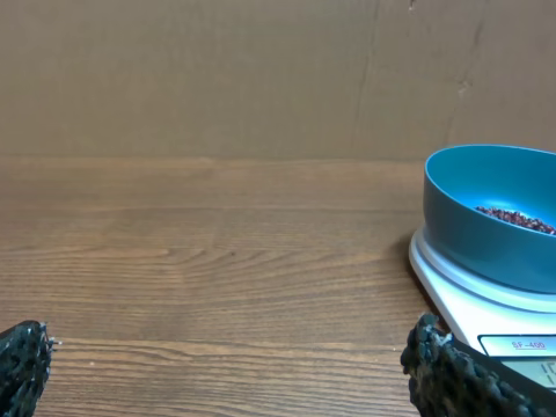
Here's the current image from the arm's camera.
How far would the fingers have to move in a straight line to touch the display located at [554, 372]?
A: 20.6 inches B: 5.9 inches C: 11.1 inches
C
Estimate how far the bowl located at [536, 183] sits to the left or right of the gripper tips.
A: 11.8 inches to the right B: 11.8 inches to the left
A
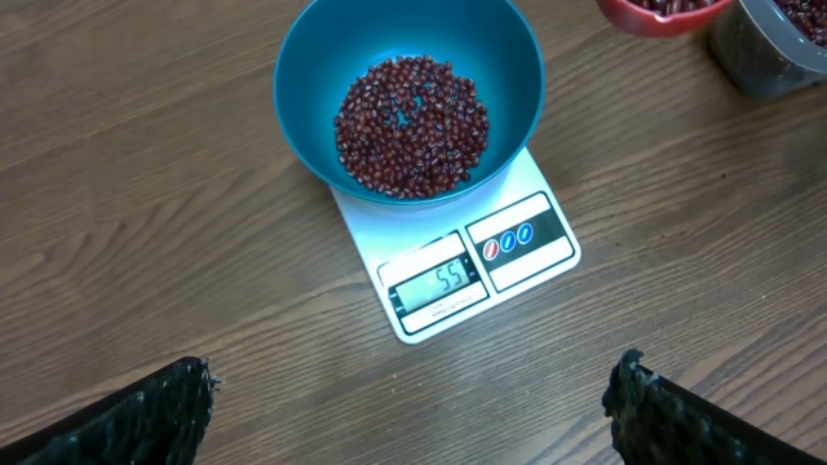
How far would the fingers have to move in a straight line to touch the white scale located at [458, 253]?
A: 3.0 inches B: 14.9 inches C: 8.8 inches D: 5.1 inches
C
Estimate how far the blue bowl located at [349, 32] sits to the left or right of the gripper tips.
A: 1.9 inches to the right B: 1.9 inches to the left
B
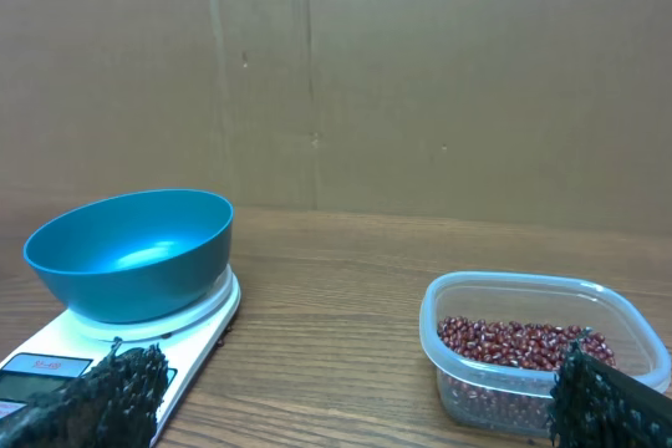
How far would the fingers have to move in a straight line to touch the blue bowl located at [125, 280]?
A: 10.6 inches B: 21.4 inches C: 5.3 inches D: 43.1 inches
A
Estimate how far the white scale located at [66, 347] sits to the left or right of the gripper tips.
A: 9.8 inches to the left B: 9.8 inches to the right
A
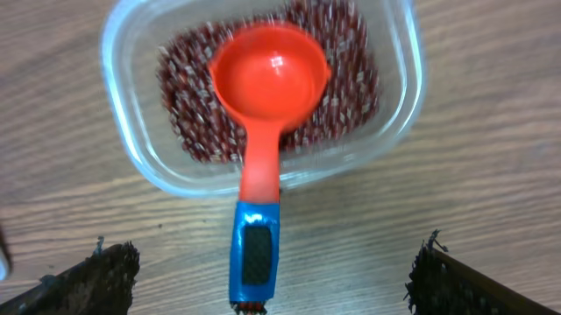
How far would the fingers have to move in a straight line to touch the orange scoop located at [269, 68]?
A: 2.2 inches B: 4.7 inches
B
